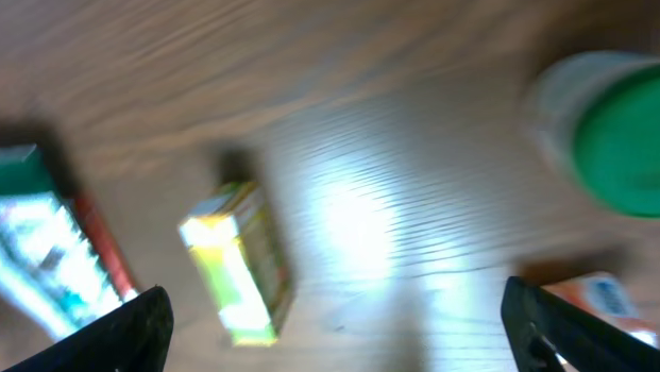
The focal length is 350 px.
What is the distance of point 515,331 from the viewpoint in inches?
3.45

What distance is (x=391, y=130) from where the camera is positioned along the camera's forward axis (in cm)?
24.8

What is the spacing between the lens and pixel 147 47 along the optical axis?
0.841 ft

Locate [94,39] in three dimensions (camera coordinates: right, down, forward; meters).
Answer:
(-0.181, -0.112, 0.262)

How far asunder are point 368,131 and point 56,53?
0.842 feet

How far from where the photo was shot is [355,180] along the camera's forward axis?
0.272 meters

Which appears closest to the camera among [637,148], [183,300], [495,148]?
[637,148]

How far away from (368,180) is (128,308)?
8.25 inches

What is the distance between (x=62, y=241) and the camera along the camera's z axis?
0.317 meters

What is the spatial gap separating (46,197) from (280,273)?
0.698 ft

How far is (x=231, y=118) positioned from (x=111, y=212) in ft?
0.589

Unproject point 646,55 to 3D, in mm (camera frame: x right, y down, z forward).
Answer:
(183, -75, 198)

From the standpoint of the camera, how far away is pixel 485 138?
0.238m

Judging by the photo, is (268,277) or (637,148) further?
(268,277)

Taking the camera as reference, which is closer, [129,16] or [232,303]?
[129,16]

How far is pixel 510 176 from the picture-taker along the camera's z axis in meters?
0.246

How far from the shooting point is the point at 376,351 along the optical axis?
0.357m

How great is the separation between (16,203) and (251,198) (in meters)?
0.214

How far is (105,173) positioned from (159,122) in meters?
0.090

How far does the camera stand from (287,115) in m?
0.259

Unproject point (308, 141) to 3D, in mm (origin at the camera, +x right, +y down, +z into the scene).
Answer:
(-16, -34, 266)

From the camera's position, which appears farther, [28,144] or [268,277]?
[28,144]

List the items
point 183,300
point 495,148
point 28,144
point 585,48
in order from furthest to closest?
point 183,300 → point 28,144 → point 495,148 → point 585,48
